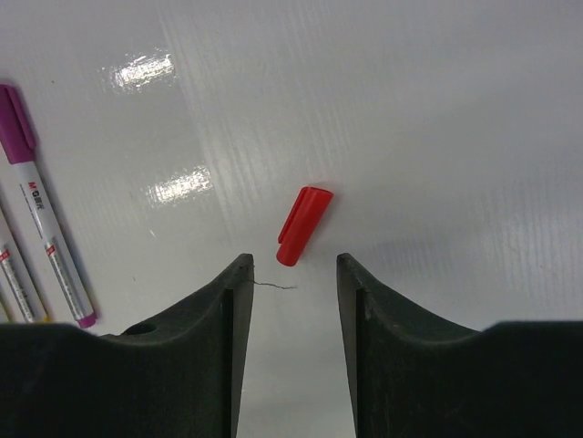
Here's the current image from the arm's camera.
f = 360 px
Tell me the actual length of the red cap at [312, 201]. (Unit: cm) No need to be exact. 4cm or so.
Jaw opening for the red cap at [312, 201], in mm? Roughly 14mm.
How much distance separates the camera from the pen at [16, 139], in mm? About 182mm.
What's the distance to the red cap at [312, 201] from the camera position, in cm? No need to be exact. I'd estimate 16cm.
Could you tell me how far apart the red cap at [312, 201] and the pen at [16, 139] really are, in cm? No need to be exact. Around 16cm.
